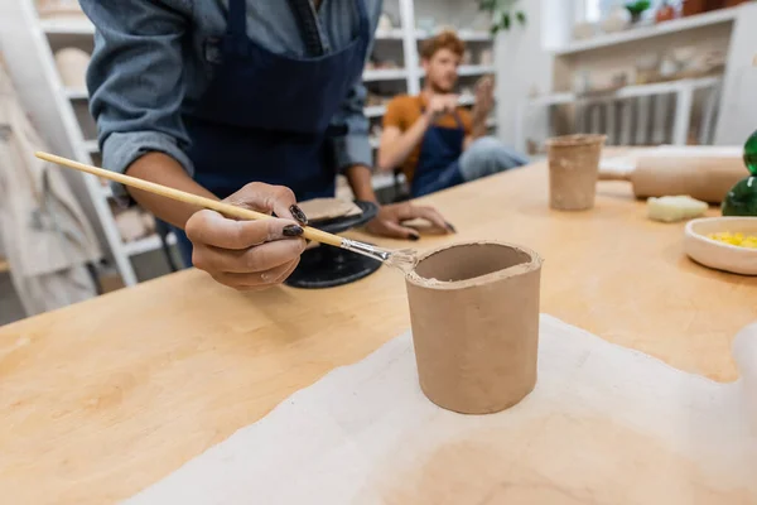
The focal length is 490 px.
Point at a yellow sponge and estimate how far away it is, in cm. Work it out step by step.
Position in the image: (675, 208)
Endpoints: (647, 210), (708, 206)
Apparent size = √((708 - 647)² + (210 - 206)²) = 61 px
Actual size ≈ 7.2 cm
Depth = focal length × actual size / apparent size = 490 × 7.2 / 61 = 57.8 cm
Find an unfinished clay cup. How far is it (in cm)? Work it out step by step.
Position in the image: (476, 325)
Endpoints: (475, 413), (477, 243)
Apparent size = √((477 - 475)² + (413 - 243)²) = 170 px
Actual size ≈ 10.9 cm
Depth = focal length × actual size / apparent size = 490 × 10.9 / 170 = 31.4 cm
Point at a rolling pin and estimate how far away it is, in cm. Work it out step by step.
Position in the image: (683, 176)
Endpoints: (599, 177), (748, 174)
Apparent size = √((748 - 599)² + (177 - 174)²) = 149 px
Actual size ≈ 18.8 cm
Depth = focal length × actual size / apparent size = 490 × 18.8 / 149 = 61.8 cm
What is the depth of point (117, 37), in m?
0.46
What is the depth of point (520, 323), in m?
0.31
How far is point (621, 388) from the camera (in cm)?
33.0
